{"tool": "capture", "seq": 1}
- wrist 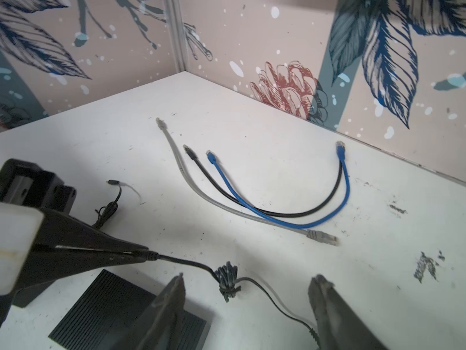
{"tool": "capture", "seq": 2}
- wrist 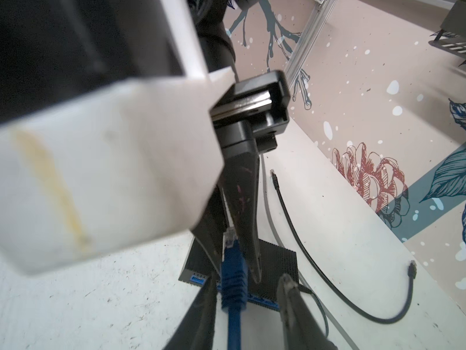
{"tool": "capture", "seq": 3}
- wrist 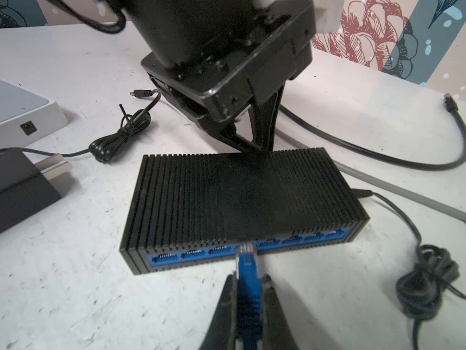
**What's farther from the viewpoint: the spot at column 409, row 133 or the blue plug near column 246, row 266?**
spot at column 409, row 133

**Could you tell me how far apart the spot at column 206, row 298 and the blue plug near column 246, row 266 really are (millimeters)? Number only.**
33

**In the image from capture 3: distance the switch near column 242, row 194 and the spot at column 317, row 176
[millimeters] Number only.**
55

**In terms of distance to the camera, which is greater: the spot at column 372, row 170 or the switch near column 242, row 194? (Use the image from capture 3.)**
spot at column 372, row 170

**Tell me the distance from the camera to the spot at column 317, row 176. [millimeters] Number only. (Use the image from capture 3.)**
134

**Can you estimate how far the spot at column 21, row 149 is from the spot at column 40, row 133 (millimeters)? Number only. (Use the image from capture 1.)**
55

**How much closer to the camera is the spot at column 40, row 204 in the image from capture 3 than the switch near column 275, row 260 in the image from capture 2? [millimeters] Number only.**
111

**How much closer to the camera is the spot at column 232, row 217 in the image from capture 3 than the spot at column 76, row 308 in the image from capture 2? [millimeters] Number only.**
70

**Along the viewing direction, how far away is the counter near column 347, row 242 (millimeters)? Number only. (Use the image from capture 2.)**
369

